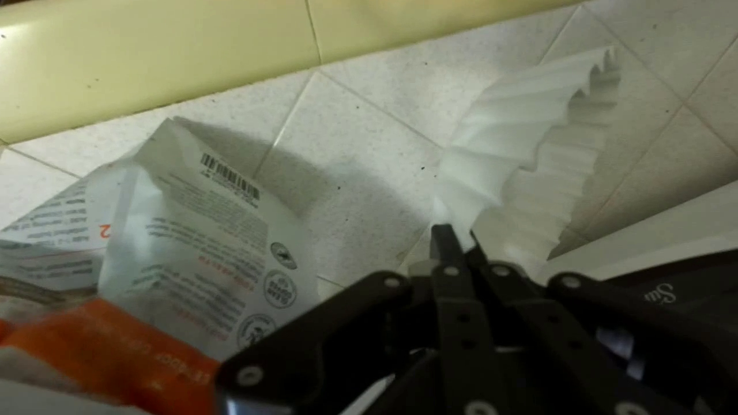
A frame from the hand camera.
The speckled tiled counter at <369, 173> or the surface at <514, 393>: which one is nearer the camera? Answer in a sentence.
The surface at <514, 393> is in front.
What's the straight distance from the speckled tiled counter at <369, 173> over to the surface at <347, 172> in m? Answer in a sentence.
It's about 0.013m.
Looking from the camera, how much further away is the surface at <347, 172> than the surface at <710, 338> in m? Answer in a sentence.
I'd say 0.154m.
How far are the surface at <710, 338> and the surface at <266, 342> from each other in m? Tell me briefly.
Estimated: 0.101m.
Between the surface at <266, 342> and the surface at <100, 233>, how much farther out is the latter in m? Tell me briefly.
Just about 0.061m.
In this picture, how far from the camera is the surface at <460, 379> in m? Tell me briefly.
About 0.075m.
Would the surface at <122, 392> be more than 0.06m from the camera in this shot?
Yes
